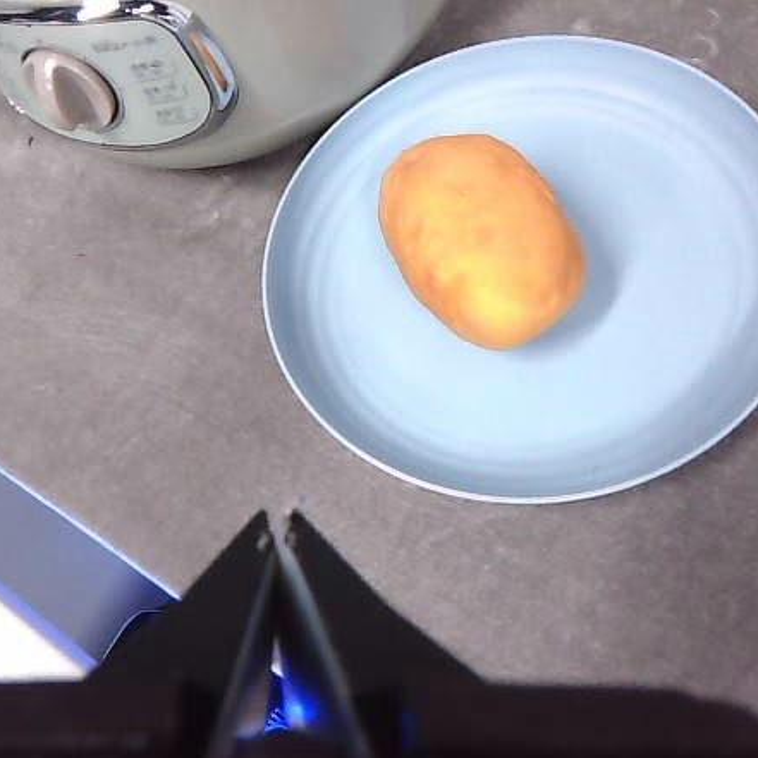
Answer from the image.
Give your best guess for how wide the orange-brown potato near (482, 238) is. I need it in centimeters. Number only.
5.8

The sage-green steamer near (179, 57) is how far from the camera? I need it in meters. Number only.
0.293

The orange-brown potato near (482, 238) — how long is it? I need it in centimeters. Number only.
8.4

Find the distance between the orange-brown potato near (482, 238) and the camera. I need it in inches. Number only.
10.5

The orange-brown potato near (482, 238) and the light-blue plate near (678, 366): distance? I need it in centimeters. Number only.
8.9

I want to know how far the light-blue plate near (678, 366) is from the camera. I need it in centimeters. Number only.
28.4

